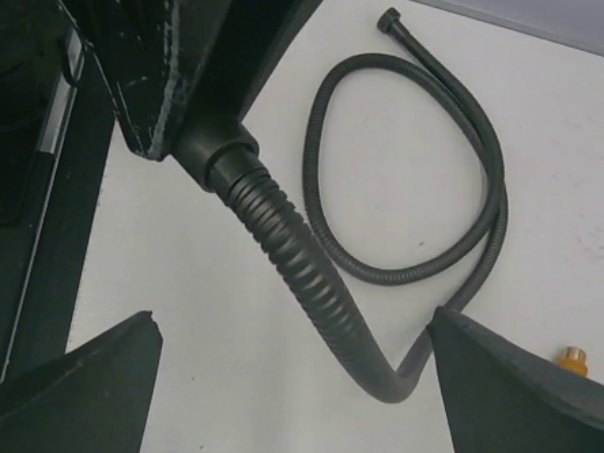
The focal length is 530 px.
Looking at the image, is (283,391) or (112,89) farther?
(283,391)

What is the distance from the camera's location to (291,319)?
0.409 metres

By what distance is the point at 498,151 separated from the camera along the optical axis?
1.717ft

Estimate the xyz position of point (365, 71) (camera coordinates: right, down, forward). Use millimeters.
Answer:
(63, -154, 539)

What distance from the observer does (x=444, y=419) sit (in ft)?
1.344

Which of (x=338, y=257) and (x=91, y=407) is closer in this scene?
(x=91, y=407)

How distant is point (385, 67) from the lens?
54.2cm

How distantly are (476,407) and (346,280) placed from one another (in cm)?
32.3

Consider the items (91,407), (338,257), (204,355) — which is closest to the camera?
(91,407)

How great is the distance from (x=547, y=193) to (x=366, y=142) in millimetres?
198

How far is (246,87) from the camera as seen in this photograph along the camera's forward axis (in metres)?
0.143

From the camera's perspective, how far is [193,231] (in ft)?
1.369

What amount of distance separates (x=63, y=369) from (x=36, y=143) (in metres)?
0.350

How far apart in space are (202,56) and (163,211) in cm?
31.7

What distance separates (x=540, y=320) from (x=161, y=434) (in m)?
0.341

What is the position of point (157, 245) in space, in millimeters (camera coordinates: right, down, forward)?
(-110, 15, 404)

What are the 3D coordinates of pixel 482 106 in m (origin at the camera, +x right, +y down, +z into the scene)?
(0.189, -0.125, 0.565)

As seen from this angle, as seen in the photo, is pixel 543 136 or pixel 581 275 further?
pixel 543 136

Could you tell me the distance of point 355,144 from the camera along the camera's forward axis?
1.630 feet

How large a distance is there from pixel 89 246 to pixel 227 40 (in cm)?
29.3

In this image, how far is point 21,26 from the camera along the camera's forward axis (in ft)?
1.017

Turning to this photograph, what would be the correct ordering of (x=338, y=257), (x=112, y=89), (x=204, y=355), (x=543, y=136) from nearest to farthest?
(x=112, y=89), (x=204, y=355), (x=338, y=257), (x=543, y=136)

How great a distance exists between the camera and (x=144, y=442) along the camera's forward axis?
1.128 feet
